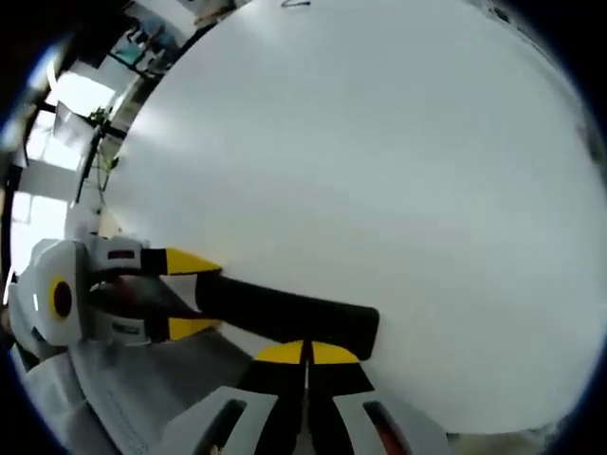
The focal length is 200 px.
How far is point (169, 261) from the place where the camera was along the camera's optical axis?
118 millimetres

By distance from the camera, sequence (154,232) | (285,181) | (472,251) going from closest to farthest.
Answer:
(472,251) < (285,181) < (154,232)

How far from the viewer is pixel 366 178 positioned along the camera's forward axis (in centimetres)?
13.5

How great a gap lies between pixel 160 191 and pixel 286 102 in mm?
202

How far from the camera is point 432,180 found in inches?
4.68

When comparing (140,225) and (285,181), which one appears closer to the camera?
(285,181)

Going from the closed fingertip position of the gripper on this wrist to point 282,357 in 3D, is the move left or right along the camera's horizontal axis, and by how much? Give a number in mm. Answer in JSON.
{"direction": "left", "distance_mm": 21}

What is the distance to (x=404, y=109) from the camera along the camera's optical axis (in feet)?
0.419

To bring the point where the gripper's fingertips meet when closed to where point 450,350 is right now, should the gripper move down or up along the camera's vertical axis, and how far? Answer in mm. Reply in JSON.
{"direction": "down", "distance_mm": 22}

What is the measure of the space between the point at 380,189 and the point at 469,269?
0.087m

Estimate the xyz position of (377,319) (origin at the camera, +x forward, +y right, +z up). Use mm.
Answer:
(114, 46, -47)

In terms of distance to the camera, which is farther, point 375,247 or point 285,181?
point 285,181

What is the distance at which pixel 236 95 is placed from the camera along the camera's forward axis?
19.5 centimetres

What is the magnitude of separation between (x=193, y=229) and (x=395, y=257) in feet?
0.611

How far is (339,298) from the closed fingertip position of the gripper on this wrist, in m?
0.023

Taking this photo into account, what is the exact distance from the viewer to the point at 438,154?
118 mm

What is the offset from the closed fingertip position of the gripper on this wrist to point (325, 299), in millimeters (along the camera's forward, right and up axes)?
(8, 4, 18)

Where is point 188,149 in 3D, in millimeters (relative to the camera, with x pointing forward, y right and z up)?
(210, -152, 125)

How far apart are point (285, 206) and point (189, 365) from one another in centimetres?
18.2

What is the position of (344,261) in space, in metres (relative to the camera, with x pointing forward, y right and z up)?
(0.135, 0.028, -0.011)

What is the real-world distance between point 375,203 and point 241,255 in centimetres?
11.3

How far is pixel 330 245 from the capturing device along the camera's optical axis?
0.139 meters

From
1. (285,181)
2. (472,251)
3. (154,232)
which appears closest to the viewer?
(472,251)

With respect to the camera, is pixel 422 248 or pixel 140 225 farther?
pixel 140 225

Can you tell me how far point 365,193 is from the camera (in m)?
0.135

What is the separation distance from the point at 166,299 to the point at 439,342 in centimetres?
25.7

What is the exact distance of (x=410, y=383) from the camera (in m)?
0.109
